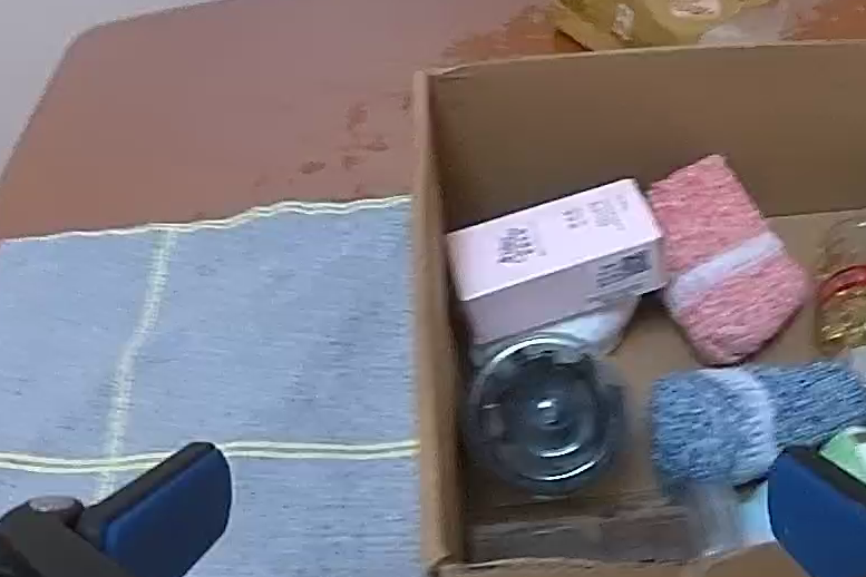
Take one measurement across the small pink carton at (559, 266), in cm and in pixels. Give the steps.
True span ≈ 4.7 cm
Endpoints: (541, 205), (575, 318)
Apparent span = √((575 − 541)² + (318 − 205)²) = 118 px
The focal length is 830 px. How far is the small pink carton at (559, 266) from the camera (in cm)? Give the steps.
Depth = focal length × true span ÷ apparent span = 830 × 4.7 ÷ 118 = 33.1 cm
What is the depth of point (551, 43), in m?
0.551
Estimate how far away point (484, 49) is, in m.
0.553
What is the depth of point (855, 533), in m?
0.105
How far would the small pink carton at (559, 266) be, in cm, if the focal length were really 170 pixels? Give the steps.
Depth = focal length × true span ÷ apparent span = 170 × 4.7 ÷ 118 = 6.8 cm
